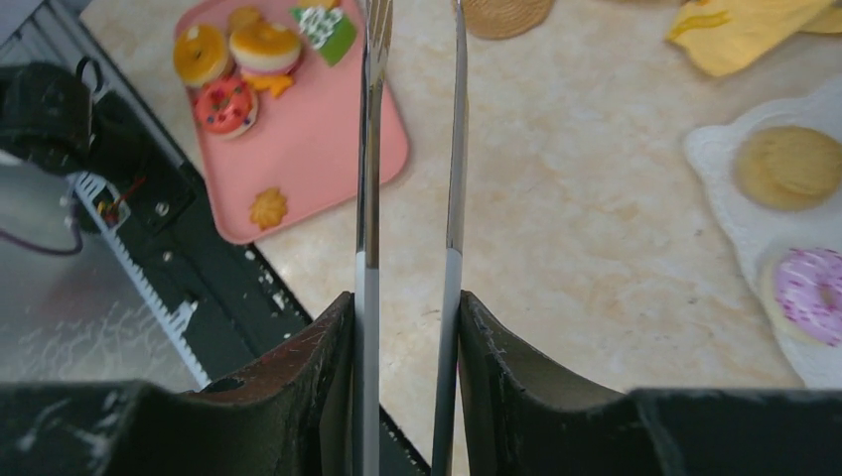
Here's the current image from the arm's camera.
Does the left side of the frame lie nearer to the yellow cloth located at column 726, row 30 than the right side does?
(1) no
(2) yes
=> 1
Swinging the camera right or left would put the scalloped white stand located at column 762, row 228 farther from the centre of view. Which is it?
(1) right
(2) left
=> 2
